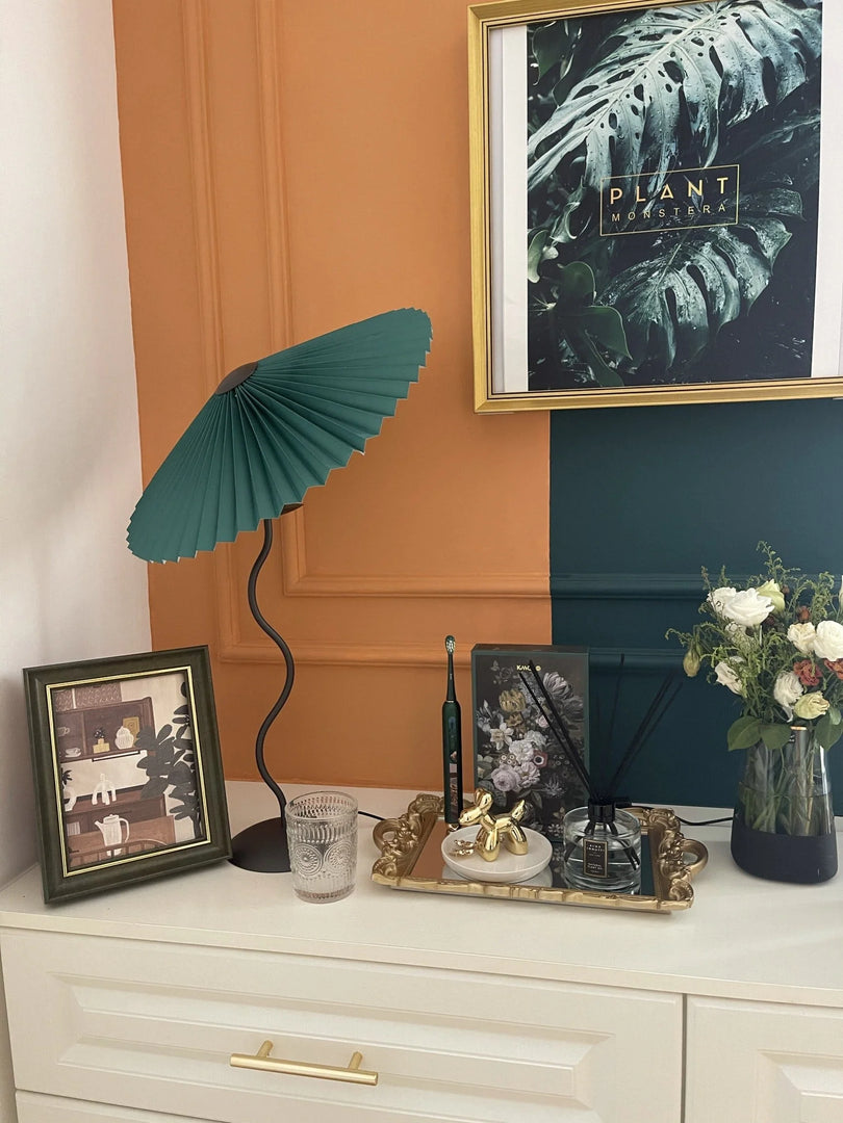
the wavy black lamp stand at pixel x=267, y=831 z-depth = 1.42m
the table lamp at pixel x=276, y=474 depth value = 1.26m
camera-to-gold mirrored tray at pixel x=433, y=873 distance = 1.30m
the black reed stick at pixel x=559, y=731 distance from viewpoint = 1.39m
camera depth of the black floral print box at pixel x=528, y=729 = 1.40m
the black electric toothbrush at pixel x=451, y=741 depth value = 1.41m
